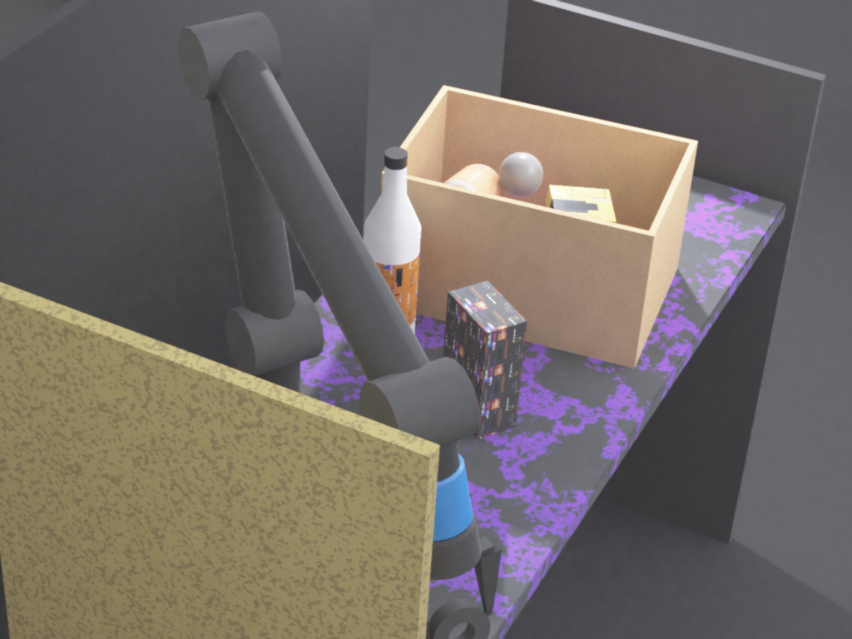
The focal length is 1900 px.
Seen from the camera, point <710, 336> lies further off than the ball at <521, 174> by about 2 feet.
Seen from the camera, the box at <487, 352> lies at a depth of 8 feet.
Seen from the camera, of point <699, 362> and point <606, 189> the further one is point <699, 362>.
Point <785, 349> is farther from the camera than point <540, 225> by 5 feet.
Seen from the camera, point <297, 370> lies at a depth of 8 feet.
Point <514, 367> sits 8 feet from the camera.
